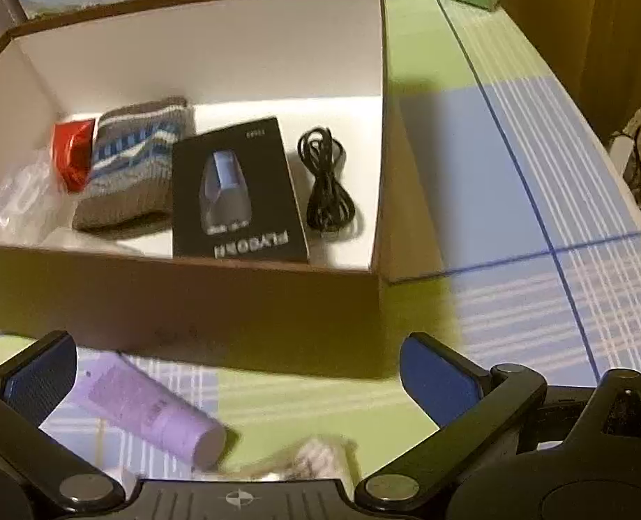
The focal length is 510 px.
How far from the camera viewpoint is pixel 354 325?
234 millimetres

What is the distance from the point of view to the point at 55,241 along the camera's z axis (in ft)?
1.201

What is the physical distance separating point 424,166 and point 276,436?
21.6 centimetres

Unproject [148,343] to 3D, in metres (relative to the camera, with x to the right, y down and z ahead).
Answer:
(-0.099, 0.051, 0.293)

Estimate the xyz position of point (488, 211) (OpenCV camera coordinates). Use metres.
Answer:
(0.116, -0.031, 0.346)

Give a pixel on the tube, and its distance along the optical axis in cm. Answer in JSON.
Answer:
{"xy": [150, 410], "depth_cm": 26.9}

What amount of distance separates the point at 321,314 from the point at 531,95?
0.298 meters

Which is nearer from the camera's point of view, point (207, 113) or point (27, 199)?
point (27, 199)

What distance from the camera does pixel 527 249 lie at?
0.326 metres

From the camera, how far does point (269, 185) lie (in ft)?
1.055

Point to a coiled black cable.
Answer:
[328,184]

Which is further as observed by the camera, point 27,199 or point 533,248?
point 27,199

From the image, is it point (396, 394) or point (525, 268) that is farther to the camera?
point (525, 268)

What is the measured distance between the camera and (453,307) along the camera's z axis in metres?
0.311

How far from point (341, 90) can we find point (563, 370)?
27.8 cm

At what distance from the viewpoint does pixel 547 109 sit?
392 mm

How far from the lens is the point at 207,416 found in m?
0.293

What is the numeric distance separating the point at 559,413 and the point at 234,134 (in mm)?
308

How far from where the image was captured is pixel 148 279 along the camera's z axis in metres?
0.223
